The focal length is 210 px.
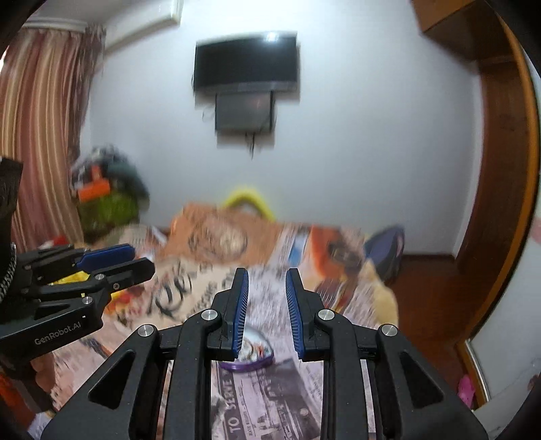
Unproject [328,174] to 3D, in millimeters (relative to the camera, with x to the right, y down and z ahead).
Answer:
(457, -347, 1396)

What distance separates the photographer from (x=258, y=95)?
1183mm

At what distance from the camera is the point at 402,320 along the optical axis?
3.332 feet

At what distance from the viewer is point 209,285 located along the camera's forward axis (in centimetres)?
48.0

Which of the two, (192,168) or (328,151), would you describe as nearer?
(328,151)

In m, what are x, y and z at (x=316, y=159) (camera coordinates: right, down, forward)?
(0.363, -0.442, 1.370)

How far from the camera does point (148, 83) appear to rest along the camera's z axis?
4.131ft

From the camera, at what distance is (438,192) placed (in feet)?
4.226

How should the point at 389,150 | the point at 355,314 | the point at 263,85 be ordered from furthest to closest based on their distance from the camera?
the point at 389,150
the point at 263,85
the point at 355,314

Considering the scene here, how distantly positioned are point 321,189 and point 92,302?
1.486 metres

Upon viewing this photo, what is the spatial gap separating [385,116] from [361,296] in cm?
131.5

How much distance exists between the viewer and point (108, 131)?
4.754 feet

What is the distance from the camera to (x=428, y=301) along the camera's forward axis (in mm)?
1101

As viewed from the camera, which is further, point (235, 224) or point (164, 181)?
point (164, 181)

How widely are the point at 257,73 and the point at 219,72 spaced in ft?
0.866

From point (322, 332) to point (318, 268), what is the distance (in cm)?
63.1

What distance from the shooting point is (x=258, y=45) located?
1.033 m

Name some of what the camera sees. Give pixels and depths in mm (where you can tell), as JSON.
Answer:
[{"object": "striped curtain", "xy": [40, 118]}, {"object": "wall-mounted TV", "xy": [247, 66], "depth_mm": 1105}]
